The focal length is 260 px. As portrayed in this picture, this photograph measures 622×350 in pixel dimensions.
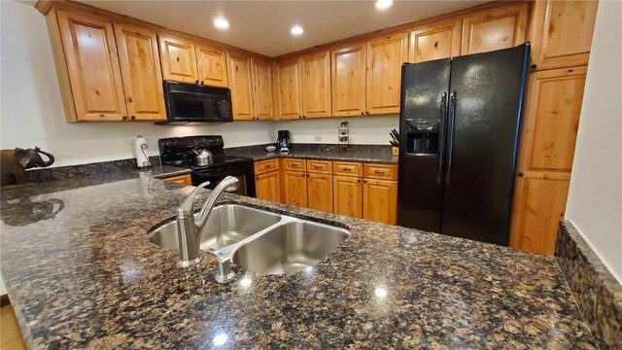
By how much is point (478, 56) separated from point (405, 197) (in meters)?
1.27

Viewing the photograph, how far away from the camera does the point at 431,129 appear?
219cm

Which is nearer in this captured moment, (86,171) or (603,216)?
(603,216)

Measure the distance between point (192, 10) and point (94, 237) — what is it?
2014 mm

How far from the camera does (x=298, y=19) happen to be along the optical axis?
240 centimetres

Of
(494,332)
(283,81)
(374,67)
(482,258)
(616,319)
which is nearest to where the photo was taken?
(616,319)

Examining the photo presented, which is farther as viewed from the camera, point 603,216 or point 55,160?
point 55,160

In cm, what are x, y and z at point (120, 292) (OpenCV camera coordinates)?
(-46, 28, 61)

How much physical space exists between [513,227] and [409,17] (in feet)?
6.82

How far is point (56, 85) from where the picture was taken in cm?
214

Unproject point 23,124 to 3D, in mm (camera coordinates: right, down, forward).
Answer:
(-2272, -396, 2020)

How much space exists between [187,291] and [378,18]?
2709 mm

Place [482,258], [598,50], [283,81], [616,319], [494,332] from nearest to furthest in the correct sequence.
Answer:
[616,319]
[494,332]
[598,50]
[482,258]
[283,81]

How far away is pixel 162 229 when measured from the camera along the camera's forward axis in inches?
42.1

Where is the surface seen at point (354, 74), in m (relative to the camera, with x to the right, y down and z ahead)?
(0.51, -1.18, 2.99)

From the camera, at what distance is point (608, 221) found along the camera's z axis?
0.46 meters

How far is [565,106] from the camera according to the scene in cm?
178

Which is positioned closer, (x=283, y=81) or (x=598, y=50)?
(x=598, y=50)

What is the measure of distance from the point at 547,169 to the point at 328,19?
221 centimetres

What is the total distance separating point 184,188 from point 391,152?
93.2 inches

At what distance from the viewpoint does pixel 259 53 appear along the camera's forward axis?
341 centimetres

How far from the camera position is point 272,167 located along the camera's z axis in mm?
3357

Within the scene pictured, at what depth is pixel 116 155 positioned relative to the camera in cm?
252
